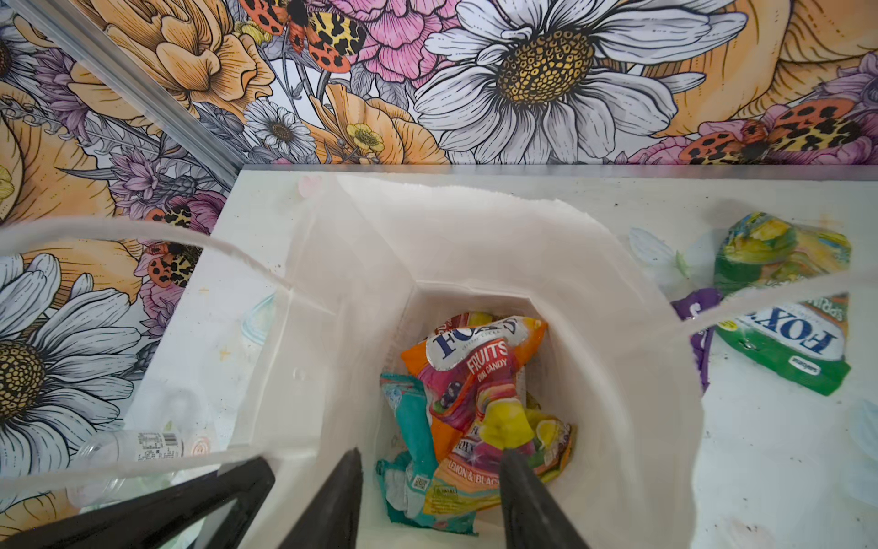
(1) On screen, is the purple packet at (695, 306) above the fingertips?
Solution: Yes.
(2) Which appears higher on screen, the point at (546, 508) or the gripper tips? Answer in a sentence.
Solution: The gripper tips are higher in the photo.
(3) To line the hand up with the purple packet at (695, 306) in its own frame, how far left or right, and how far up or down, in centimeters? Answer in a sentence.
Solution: Shift 26.1 cm right and 5.9 cm down.
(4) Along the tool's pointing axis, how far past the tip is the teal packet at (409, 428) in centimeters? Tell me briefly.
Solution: Looks like 11.4 cm.
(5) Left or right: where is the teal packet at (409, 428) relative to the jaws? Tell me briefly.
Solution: Easy: left.
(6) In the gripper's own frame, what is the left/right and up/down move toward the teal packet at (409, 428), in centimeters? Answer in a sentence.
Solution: Move 1.5 cm left and 11.7 cm down.
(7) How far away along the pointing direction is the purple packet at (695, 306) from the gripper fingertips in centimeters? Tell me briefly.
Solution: 19.6 cm or so.
